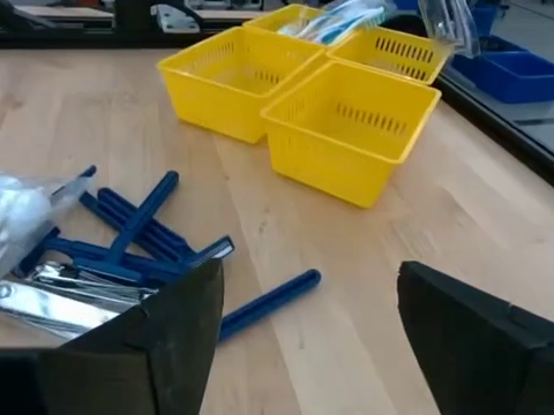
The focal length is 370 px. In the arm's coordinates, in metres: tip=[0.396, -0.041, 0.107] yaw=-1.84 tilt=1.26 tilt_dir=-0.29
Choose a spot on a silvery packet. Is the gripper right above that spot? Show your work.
Silvery packet: pixel (47, 295)
Spot straight below the gripper: below the image
Error right in the image ~ -0.132 m
Error up in the image ~ 0.057 m
Image right, in the arm's axes = (cos(yaw), sin(yaw)) = (cos(-1.84), sin(-1.84)) = (-0.266, -0.964)
Image up, in the arm's axes = (-sin(yaw), cos(yaw)) = (0.964, -0.266)
Move = error right * image right + error up * image up = -0.132 * (-0.266, -0.964) + 0.057 * (0.964, -0.266) = (0.090, 0.112) m
Goal = tip + move = (0.396, -0.041) + (0.090, 0.112) = (0.486, 0.071) m
Length of the move = sqrt(0.090**2 + 0.112**2) = 0.144 m
Lined up (within 0.02 m)? 0.144 >= 0.02, so no
